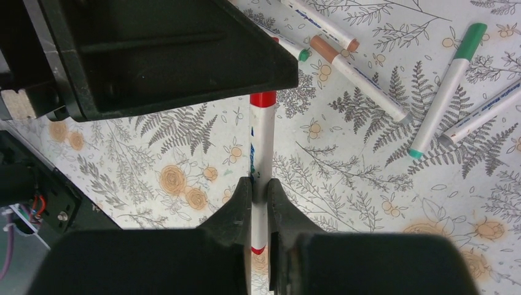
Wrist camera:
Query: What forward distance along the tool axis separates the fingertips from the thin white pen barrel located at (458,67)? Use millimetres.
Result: Close to 120 mm.
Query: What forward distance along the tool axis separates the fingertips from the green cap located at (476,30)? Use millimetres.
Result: Close to 138 mm.
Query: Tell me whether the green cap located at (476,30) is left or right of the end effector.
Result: It's right for the green cap located at (476,30).
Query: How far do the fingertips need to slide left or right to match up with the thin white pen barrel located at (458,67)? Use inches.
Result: For the thin white pen barrel located at (458,67): 6.7 in right.
